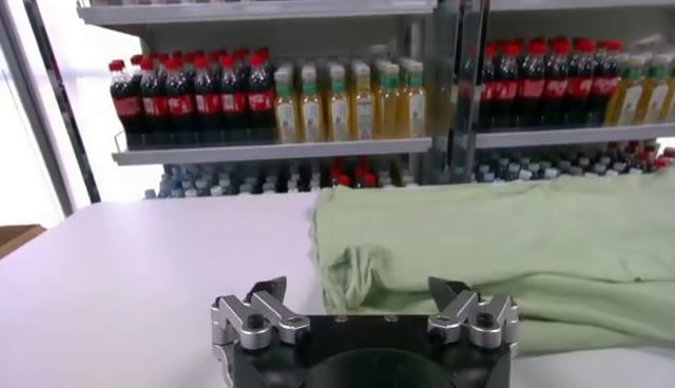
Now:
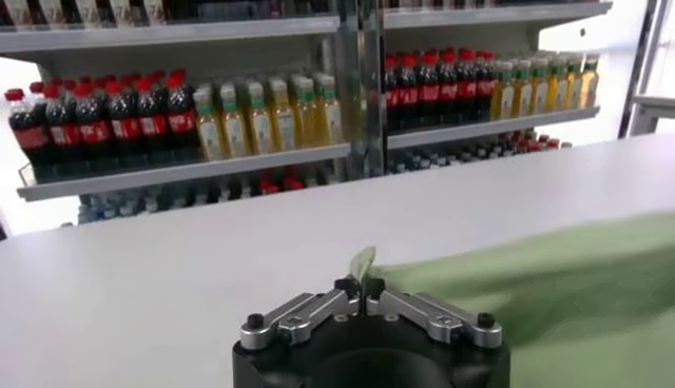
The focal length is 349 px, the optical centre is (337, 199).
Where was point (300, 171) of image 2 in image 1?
[373, 162]
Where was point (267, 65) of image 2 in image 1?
[351, 47]
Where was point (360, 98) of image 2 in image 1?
[450, 89]
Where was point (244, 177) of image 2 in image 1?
[315, 163]
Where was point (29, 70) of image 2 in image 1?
[132, 42]
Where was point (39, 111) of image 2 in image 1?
[135, 81]
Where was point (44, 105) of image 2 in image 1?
[140, 77]
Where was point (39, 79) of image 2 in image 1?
[140, 52]
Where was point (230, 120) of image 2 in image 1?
[308, 103]
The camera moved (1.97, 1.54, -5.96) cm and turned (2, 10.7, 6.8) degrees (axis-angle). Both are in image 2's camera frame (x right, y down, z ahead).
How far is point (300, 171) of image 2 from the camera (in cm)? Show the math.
Same point in image 1: (373, 162)
Lens distortion: small
Corrected for the turn = (373, 162) rotated by (-2, -10.7, -6.8) degrees = (304, 174)
Shift in x = 304 - 300 = 4 px, too small to triangulate
Depth by eye ≈ 128.5 cm
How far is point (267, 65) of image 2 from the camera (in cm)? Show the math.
Same point in image 1: (351, 47)
Lens distortion: small
Corrected for the turn = (351, 47) rotated by (-2, -10.7, -6.8) degrees = (268, 62)
Shift in y = 62 - 65 = -3 px, too small to triangulate
Depth by eye ≈ 127.3 cm
